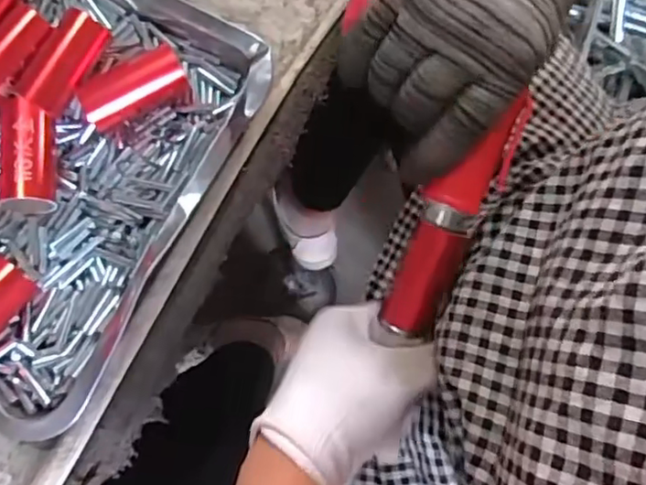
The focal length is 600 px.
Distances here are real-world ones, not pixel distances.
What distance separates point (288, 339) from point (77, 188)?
541mm

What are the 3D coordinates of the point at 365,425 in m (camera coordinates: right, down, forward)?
(0.021, 0.091, 0.304)

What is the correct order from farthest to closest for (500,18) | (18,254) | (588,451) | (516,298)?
(18,254) → (516,298) → (500,18) → (588,451)

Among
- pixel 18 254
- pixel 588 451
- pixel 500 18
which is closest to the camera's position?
pixel 588 451

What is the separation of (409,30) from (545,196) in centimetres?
10.7

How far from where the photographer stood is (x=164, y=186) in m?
0.352

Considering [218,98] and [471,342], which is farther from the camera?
[218,98]

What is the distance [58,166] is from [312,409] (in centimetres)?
21.2

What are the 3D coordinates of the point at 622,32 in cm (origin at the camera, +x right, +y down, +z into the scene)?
(40.8, -28.8, 83.2)

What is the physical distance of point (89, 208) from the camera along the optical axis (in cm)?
35.4

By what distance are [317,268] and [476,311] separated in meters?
0.639

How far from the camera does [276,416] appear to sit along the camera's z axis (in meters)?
0.305

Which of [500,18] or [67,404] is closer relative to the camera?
[500,18]

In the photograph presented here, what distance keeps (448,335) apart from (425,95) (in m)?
0.121

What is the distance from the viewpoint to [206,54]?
367 millimetres

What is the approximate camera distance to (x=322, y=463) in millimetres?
294

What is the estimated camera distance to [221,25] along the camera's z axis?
1.145ft

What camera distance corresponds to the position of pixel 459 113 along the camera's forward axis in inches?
11.43

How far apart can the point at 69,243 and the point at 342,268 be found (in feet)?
2.095

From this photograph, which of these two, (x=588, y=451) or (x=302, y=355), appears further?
(x=302, y=355)

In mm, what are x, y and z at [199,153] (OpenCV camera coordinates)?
(-74, -53, 354)

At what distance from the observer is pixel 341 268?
3.149ft

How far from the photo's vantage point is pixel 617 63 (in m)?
0.825
